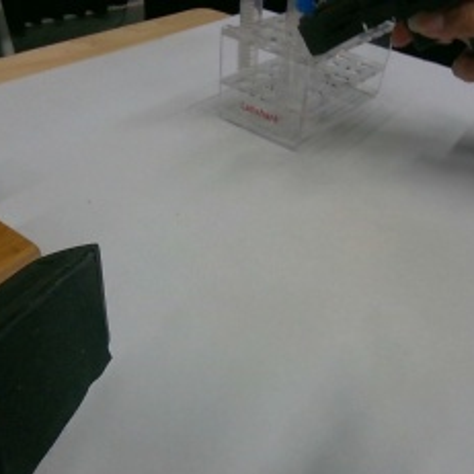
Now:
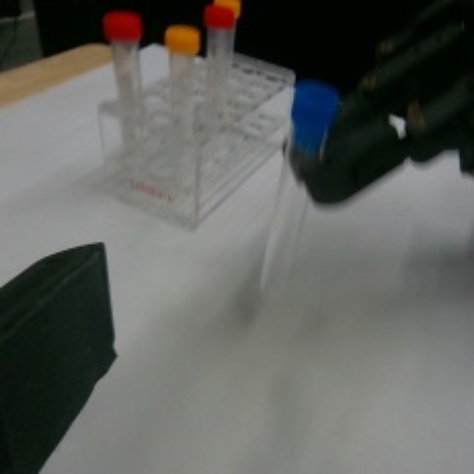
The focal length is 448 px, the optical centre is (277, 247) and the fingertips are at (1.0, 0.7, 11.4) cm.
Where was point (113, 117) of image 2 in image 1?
[233, 41]
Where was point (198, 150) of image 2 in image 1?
[306, 77]
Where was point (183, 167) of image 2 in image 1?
[292, 91]
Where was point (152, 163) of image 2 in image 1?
[263, 88]
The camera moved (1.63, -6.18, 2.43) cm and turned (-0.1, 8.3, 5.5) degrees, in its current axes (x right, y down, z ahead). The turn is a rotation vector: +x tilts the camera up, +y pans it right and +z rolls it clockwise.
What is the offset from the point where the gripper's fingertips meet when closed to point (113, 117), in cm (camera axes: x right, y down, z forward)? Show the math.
Match in image 1: (233, 41)
Lens distortion: small
Corrected for the turn = (233, 41) rotated by (0.1, -8.3, -5.5) degrees = (146, 43)
Shift in y = 43 - 117 = -74 px
Pixels from centre = 43 - 247 = -204 px
Depth = (focal length * move down - pixels from centre * move ahead) / shift = (448 * (-6.18) - (-204) * 2.43) / (-74) = (-2768.64 - (-495.72)) / (-74) = -2272.92 / (-74) = 30.7 cm
Right of the camera = (x - centre x) * depth / focal length = (113 - 277) * 30.7 / 448 = -11.2 cm
Down from the camera = (y - centre y) * depth / focal length = (117 - 247) * 30.7 / 448 = -8.9 cm
From the fingertips = (right, down, depth) - fingertips = (-11.2, -8.9, 30.7) - (1.0, 0.7, 11.4) = (-12.2, -9.6, 19.3) cm
Between the fingers? no
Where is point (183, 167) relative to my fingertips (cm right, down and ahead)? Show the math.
Match in image 1: (292, 91)
Lens distortion: small
Corrected for the turn = (292, 91) rotated by (0.1, -8.3, -5.5) degrees = (212, 91)
Shift in y = 91 - 167 = -76 px
Pixels from centre = 91 - 247 = -156 px
Depth = (focal length * move down - pixels from centre * move ahead) / shift = (448 * (-6.18) - (-156) * 2.43) / (-76) = (-2768.64 - (-379.08)) / (-76) = -2389.56 / (-76) = 31.4 cm
Right of the camera = (x - centre x) * depth / focal length = (183 - 277) * 31.4 / 448 = -6.6 cm
Down from the camera = (y - centre y) * depth / focal length = (167 - 247) * 31.4 / 448 = -5.6 cm
From the fingertips = (right, down, depth) - fingertips = (-6.6, -5.6, 31.4) - (1.0, 0.7, 11.4) = (-7.6, -6.3, 20.0) cm
Between the fingers? no
